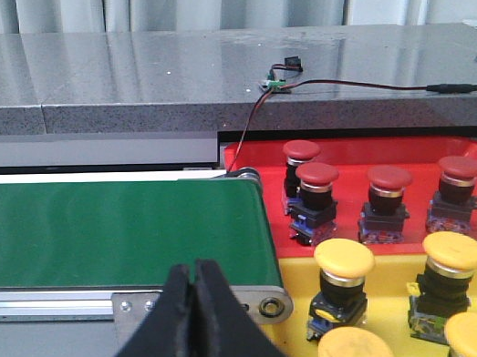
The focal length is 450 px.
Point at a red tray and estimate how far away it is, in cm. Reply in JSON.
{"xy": [416, 154], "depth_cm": 58.6}
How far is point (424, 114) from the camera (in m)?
0.554
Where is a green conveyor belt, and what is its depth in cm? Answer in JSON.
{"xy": [45, 235], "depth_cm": 34.7}
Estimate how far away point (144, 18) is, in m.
1.234
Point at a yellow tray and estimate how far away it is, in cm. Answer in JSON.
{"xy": [418, 356], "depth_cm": 31.8}
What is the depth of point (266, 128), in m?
0.569
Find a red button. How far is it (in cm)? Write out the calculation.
Location: (386, 177)
Endpoints: (368, 177), (411, 177)
Apparent size = 411 - 368 = 43 px
Physical size: about 3.6 cm
Depth = focal length * physical size / apparent size = 450 * 3.6 / 43 = 37.7 cm
